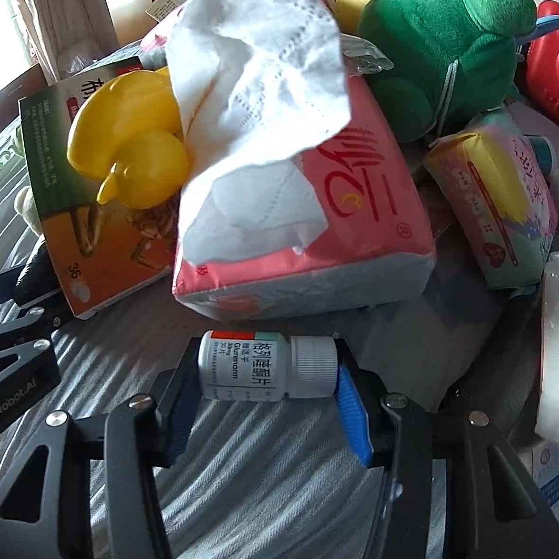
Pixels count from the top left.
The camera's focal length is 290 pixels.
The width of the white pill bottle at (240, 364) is 26 mm.
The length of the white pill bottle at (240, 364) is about 50 mm.
